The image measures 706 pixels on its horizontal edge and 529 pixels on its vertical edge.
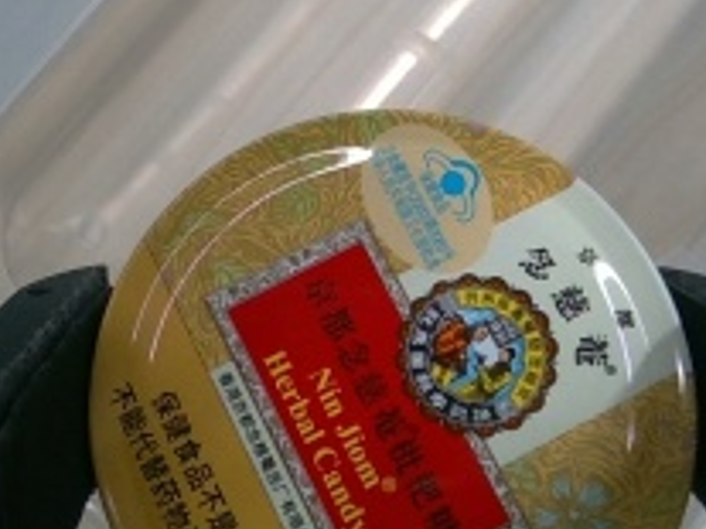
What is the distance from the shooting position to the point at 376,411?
78 millimetres

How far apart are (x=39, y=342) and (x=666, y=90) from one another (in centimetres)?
21.1

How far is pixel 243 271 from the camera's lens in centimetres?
7.9

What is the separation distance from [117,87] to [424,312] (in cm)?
19.3

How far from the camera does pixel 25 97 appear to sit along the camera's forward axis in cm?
24.1

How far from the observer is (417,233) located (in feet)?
0.264

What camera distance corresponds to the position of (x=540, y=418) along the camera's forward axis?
3.07 inches

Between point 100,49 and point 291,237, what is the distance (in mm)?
194

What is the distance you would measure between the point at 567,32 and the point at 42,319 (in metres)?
0.204

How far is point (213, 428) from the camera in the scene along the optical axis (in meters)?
0.078

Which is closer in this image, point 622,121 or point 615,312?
point 615,312

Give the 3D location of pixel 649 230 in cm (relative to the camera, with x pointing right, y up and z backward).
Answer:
(8.7, 1.0, -22.2)

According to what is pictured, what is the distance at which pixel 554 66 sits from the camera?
235 mm

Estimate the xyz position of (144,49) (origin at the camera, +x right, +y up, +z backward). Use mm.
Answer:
(-69, 71, -243)

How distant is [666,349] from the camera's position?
8.1 cm

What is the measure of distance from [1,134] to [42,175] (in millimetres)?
21

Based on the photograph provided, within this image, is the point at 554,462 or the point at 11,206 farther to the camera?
the point at 11,206

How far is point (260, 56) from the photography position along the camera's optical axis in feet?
0.788

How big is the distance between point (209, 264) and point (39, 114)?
189 mm

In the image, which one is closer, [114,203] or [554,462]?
[554,462]

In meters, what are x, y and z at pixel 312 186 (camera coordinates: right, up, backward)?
(-0.005, 0.009, -0.081)
